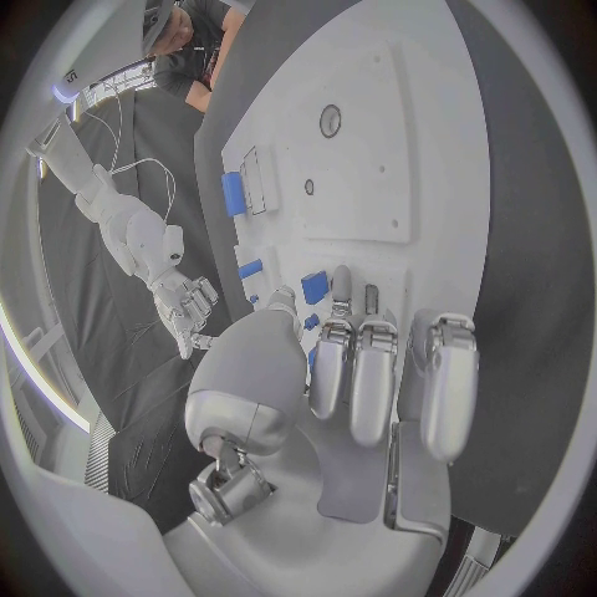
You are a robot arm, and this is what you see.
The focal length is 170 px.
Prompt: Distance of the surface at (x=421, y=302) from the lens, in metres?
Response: 0.103 metres

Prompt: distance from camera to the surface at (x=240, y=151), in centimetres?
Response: 21.7 centimetres

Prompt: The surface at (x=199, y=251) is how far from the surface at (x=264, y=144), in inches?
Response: 41.9 inches

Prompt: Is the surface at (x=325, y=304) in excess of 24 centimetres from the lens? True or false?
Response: false

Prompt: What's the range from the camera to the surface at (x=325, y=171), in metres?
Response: 0.120 metres

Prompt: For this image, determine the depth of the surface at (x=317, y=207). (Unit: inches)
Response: 5.5 inches

